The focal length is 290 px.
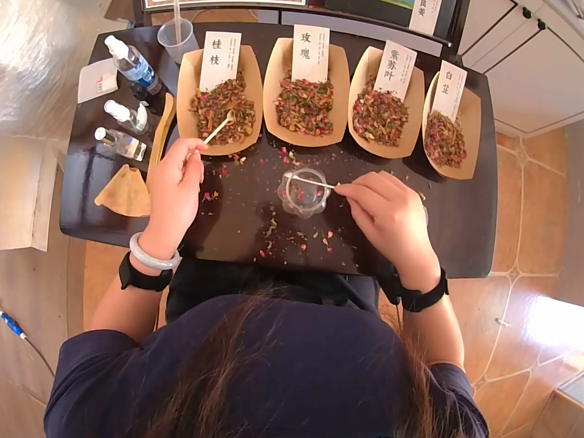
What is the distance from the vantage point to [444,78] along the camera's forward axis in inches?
15.45

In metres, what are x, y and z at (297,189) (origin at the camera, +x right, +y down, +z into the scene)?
(0.007, -0.042, 0.407)

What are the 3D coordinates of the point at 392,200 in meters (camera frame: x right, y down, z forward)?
(0.104, -0.018, 0.283)

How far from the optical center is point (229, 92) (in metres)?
0.390

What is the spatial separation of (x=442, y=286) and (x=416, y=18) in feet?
1.484

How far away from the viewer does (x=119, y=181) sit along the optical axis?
14.84 inches

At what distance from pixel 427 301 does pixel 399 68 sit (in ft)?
1.134

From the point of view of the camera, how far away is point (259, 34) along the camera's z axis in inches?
15.81

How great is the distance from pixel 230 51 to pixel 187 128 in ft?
0.452

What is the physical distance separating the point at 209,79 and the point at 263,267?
0.969 feet

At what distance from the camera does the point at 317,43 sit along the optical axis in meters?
0.379

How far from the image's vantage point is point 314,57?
0.389m

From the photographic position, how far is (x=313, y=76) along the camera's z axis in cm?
40.3

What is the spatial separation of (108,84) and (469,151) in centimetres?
63.4

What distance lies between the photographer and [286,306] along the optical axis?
25.6 centimetres

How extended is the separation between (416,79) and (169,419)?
52.1cm

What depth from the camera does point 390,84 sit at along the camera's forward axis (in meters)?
0.408

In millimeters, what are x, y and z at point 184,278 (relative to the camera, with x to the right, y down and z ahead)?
(-173, 100, 440)
